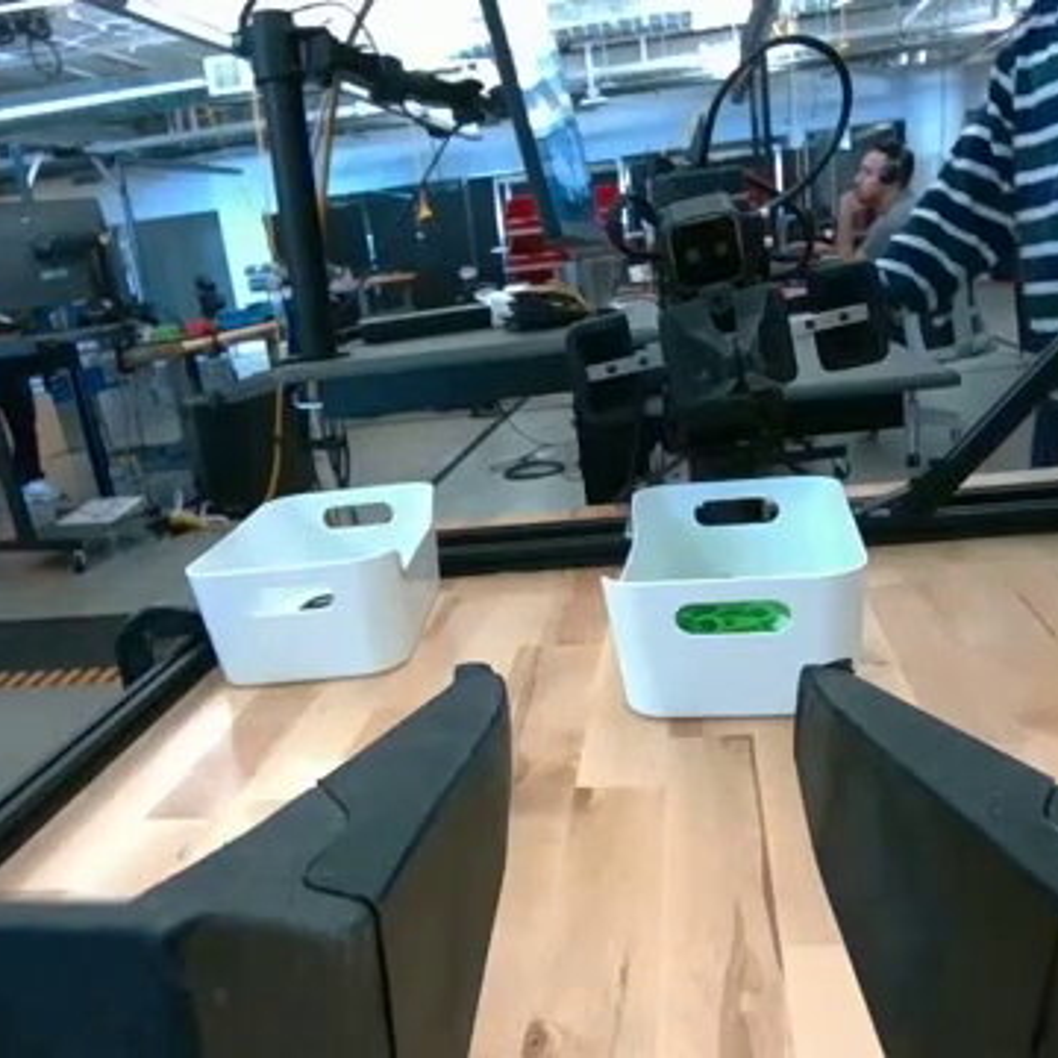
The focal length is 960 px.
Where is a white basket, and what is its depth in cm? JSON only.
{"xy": [733, 553], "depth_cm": 66.0}
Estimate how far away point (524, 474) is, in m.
3.649
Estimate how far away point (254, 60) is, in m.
1.069
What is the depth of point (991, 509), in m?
0.733
